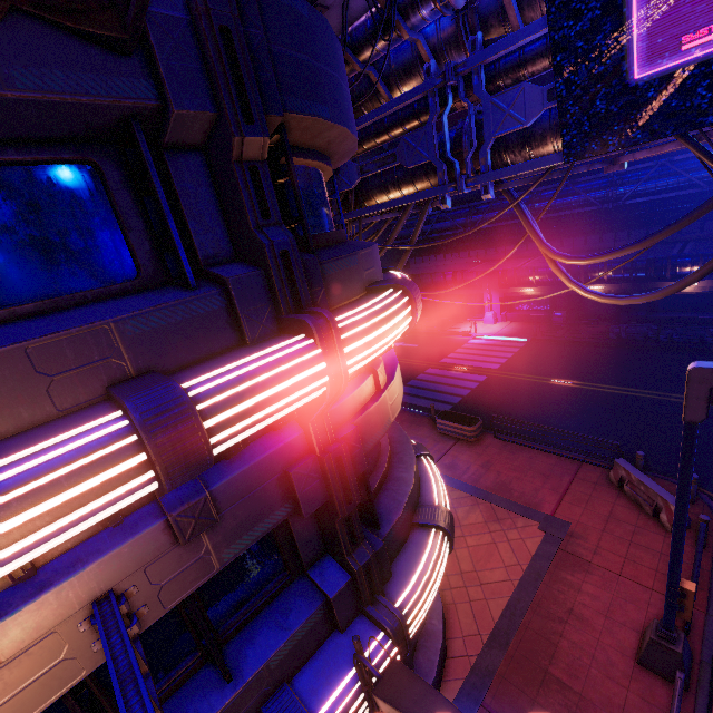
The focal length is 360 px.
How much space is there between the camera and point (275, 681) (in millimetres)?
4805

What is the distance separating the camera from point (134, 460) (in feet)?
8.54

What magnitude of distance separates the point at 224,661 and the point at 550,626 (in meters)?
8.55

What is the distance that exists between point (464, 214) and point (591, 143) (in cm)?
2694

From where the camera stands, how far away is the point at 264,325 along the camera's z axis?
4023mm

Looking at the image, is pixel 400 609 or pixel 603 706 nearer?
pixel 400 609

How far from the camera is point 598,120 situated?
598 centimetres

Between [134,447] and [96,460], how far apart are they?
0.76 ft

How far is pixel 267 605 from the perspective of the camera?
207 inches

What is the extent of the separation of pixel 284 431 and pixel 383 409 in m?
1.98

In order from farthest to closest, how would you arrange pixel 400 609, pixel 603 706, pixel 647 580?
pixel 647 580
pixel 603 706
pixel 400 609

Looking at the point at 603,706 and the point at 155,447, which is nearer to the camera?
the point at 155,447

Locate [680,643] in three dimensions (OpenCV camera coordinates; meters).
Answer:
(6.89, 6.11, 7.59)

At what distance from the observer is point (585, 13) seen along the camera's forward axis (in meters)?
5.30

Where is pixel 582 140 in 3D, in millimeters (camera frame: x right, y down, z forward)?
(3977, -3801, 6285)

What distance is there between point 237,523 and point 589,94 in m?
8.30

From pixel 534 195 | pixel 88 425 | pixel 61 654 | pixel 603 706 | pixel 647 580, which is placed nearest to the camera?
pixel 88 425

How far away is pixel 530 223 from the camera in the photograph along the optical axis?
819 cm

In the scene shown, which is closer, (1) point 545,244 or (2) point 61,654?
(2) point 61,654

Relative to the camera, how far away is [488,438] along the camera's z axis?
55.5 feet

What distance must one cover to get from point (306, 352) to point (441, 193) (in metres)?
6.81

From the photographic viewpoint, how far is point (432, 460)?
920cm

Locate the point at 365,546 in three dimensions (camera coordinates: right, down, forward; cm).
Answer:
(15, 293, 550)
